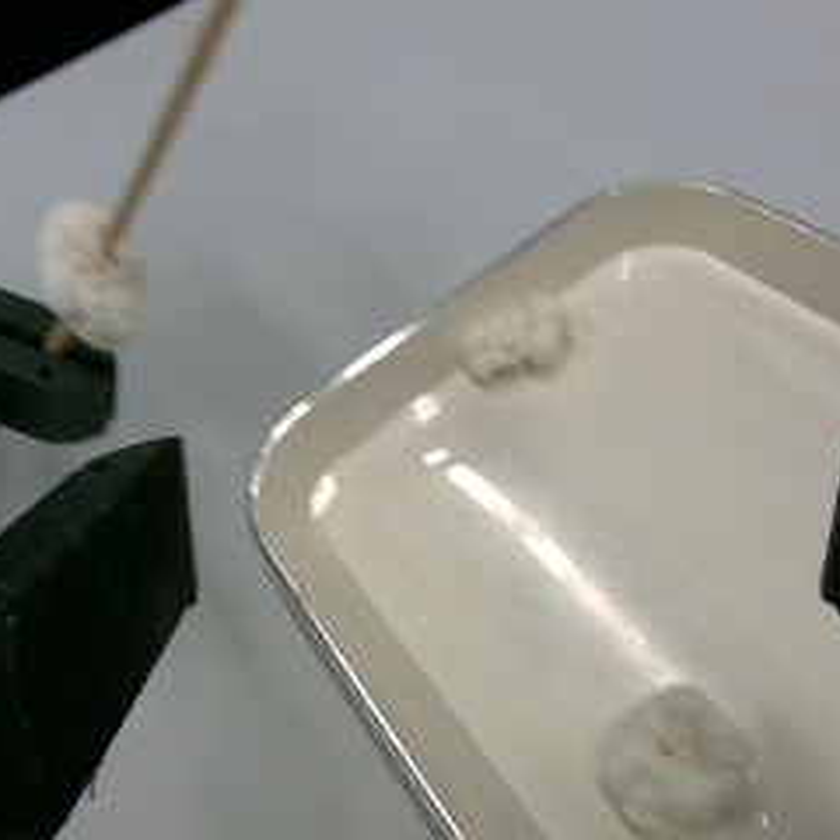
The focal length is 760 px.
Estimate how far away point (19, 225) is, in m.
0.32
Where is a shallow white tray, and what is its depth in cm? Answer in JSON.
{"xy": [547, 533], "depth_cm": 17.3}
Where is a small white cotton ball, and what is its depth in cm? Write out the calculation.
Position in the image: (92, 281)
Edge pixels: (42, 218), (139, 328)
Size in pixels = sqrt((139 - 42)**2 + (328 - 218)**2) = 147 px
Real size ~ 2.4 cm
Distance = focal length * real size / size in pixels = 760 * 2.4 / 147 = 12.4 cm
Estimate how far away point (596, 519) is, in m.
0.17
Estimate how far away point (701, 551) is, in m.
0.16
